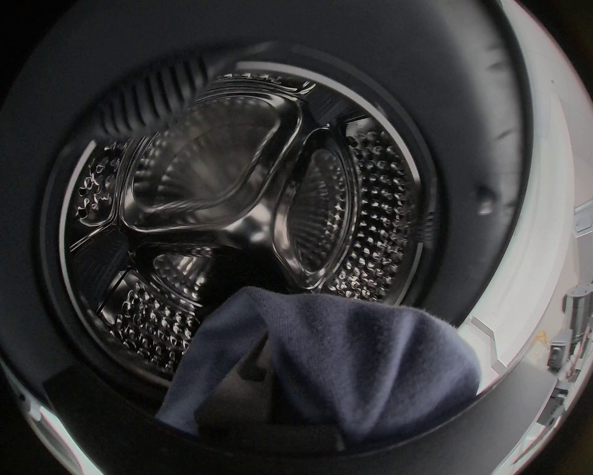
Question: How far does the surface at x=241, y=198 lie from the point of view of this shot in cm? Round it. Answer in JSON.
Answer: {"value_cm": 25}

